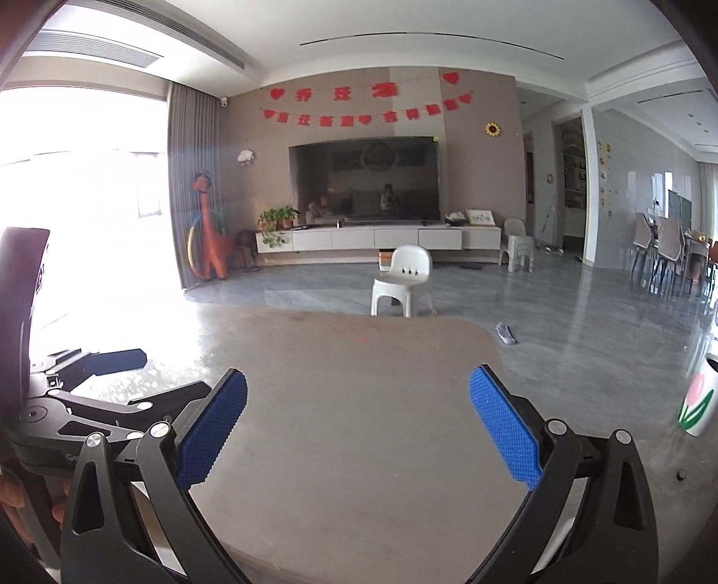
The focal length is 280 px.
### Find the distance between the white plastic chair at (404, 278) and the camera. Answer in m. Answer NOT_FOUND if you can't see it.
1.61 m

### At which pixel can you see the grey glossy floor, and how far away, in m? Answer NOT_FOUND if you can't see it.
(561, 314), 1.52 m

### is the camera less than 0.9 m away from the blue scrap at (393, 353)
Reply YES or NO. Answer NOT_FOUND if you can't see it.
NOT_FOUND

